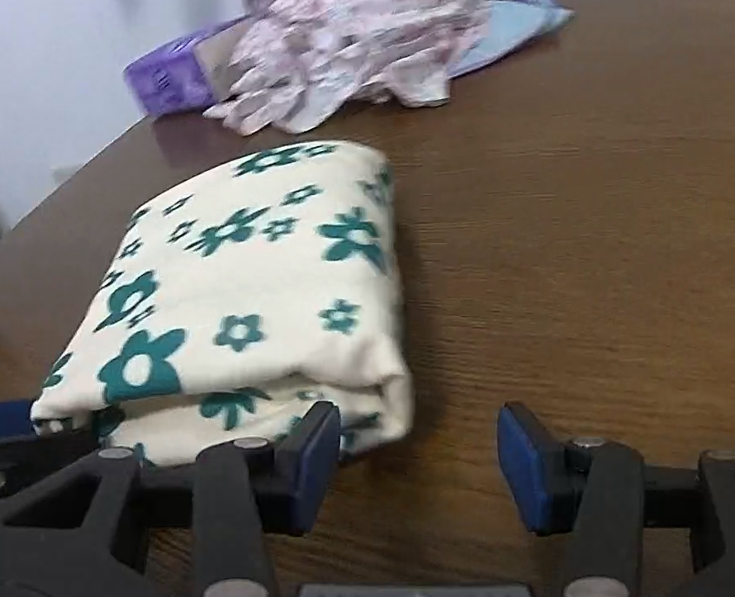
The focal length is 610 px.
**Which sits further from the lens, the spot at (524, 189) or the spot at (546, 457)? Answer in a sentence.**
Of the spot at (546, 457) and the spot at (524, 189), the one farther from the camera is the spot at (524, 189).

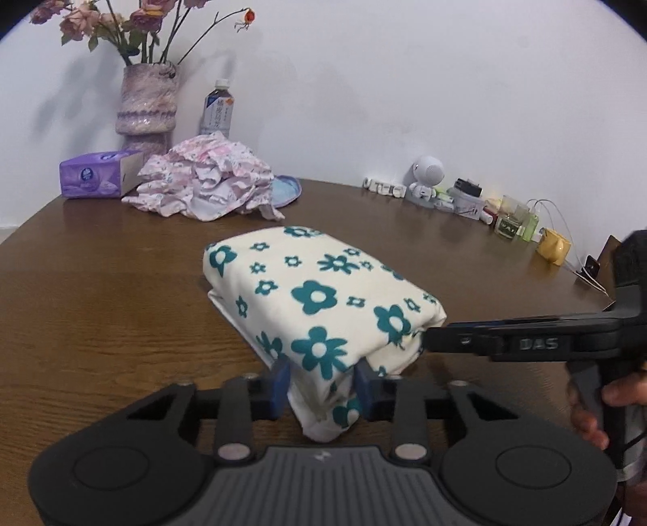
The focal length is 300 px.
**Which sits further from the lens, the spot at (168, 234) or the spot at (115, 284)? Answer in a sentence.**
Of the spot at (115, 284) and the spot at (168, 234), the one farther from the camera is the spot at (168, 234).

